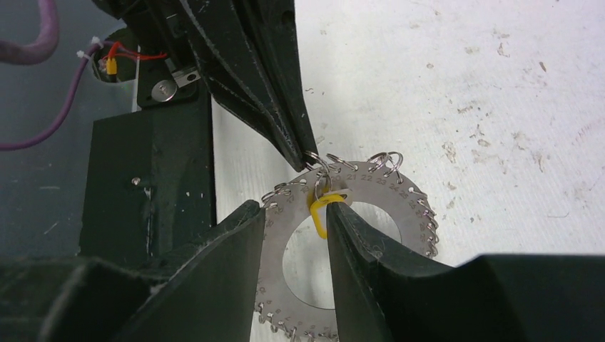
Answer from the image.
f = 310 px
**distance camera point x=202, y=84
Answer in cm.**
35.3

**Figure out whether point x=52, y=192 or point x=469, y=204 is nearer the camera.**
point x=469, y=204

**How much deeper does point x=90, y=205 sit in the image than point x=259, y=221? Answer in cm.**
17.0

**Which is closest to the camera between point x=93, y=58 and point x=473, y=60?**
point x=473, y=60

